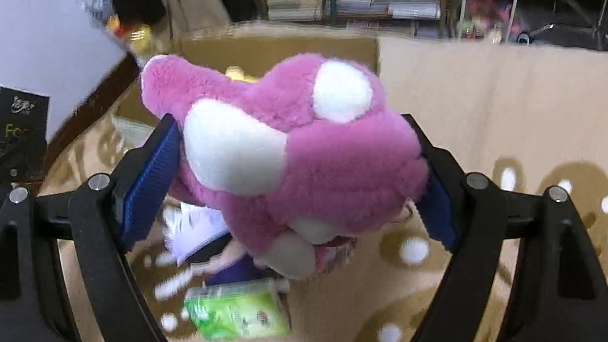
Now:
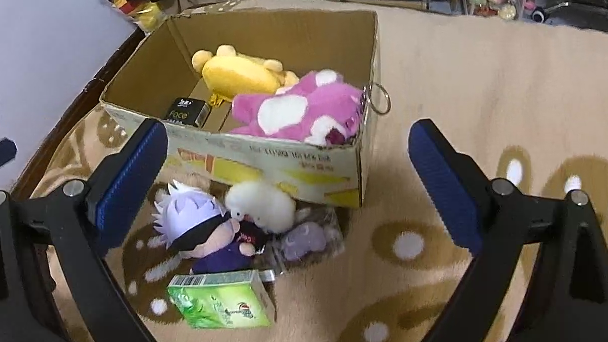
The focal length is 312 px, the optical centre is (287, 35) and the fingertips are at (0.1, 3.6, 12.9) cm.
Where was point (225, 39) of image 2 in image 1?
[232, 60]
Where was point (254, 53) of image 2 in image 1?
[260, 74]
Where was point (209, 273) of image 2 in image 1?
[225, 283]
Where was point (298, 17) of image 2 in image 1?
[301, 42]
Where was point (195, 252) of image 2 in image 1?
[208, 265]
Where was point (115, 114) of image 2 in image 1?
[123, 130]
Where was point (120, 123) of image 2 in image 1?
[126, 140]
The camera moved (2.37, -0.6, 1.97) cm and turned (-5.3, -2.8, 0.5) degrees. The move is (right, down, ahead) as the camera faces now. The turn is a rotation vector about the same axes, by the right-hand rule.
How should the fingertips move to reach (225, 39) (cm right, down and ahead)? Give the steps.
In image 1: (232, 60)
Lens distortion: small
Corrected for the turn = (232, 60) rotated by (5.3, 2.8, -0.5) degrees = (248, 31)
Shift in x = 248 − 225 = 23 px
Pixels from centre = 248 − 287 = -39 px
Depth = (focal length × move right − pixels from centre × move ahead) ÷ shift = (312 × 2.37 − (-39) × 1.97) ÷ 23 = (739.44 − (-76.83)) ÷ 23 = 816.27 ÷ 23 = 35.5 cm
Right of the camera ≈ -7.2 cm
Down from the camera ≈ 0.5 cm
From the fingertips = (right, down, depth) − fingertips = (-7.2, 0.5, 35.5) − (0.1, 3.6, 12.9) = (-7.3, -3.1, 22.6) cm
Is that point where the fingertips would close? no
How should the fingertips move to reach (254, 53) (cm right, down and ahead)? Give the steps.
In image 1: (260, 74)
Lens distortion: small
Corrected for the turn = (260, 74) rotated by (5.3, 2.8, -0.5) degrees = (276, 45)
Shift in x = 276 − 254 = 22 px
Pixels from centre = 276 − 287 = -11 px
Depth = (focal length × move right − pixels from centre × move ahead) ÷ shift = (312 × 2.37 − (-11) × 1.97) ÷ 22 = (739.44 − (-21.67)) ÷ 22 = 761.11 ÷ 22 = 34.6 cm
Right of the camera = (x − centre x) × depth ÷ focal length = (254 − 287) × 34.6 ÷ 312 = -3.7 cm
Down from the camera = (y − centre y) × depth ÷ focal length = (53 − 35) × 34.6 ÷ 312 = 2.0 cm
From the fingertips = (right, down, depth) − fingertips = (-3.7, 2.0, 34.6) − (0.1, 3.6, 12.9) = (-3.8, -1.6, 21.7) cm
Is that point where the fingertips would close? no
